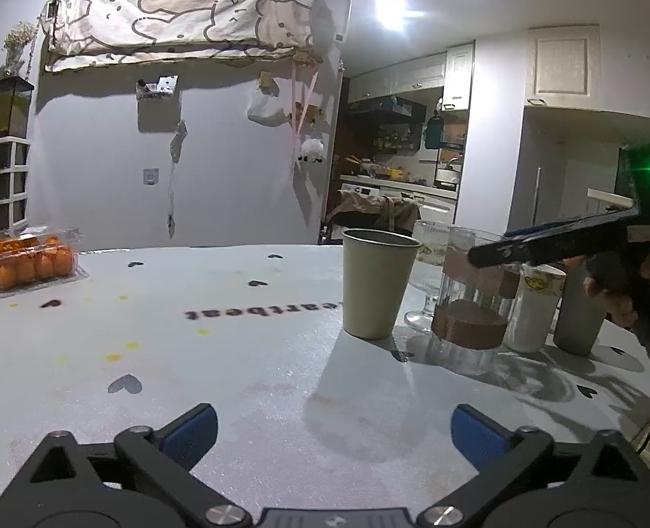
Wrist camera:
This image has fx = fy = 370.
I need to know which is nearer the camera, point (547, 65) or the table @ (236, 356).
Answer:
the table @ (236, 356)
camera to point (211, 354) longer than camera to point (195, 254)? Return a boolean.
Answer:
false
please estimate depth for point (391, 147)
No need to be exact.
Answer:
3.6 metres
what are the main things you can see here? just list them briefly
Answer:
table, cups, glasses, boxed orange fruit, gripper, kitchen cabinets, window blind
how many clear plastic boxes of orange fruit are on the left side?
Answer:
there is one.
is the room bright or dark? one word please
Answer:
bright
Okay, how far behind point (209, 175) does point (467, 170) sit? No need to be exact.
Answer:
0.9 metres
